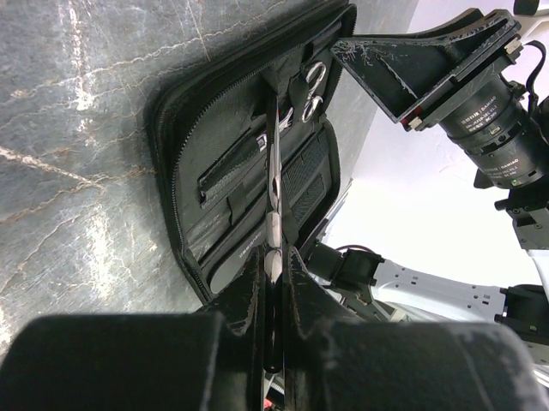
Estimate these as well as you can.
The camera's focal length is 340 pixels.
| depth reading for pixel (114, 302) | 7 inches. |
| deeper of pixel (118, 137) and pixel (447, 121) | Pixel (447, 121). |
| camera-to-pixel (389, 263) distance | 23 inches. |
